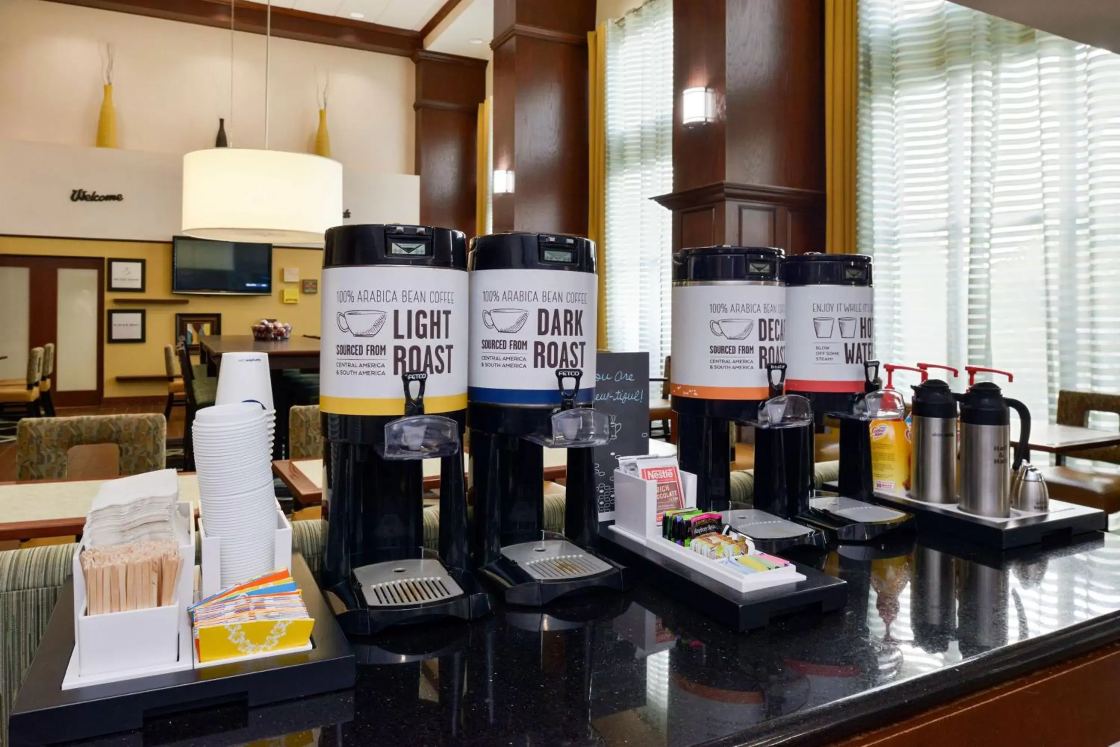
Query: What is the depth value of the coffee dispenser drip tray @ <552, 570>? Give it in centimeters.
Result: The camera is 162.8 cm from the coffee dispenser drip tray @ <552, 570>.
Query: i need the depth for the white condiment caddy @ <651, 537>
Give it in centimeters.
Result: Roughly 174.0 cm.
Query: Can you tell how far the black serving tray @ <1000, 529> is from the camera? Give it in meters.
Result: I'd estimate 1.842 m.
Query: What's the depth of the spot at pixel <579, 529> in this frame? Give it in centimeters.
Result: Around 179.8 cm.
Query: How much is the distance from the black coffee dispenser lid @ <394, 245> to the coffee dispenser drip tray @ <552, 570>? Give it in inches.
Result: Estimated: 21.7 in.
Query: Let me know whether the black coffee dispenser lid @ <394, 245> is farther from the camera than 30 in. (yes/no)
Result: Yes
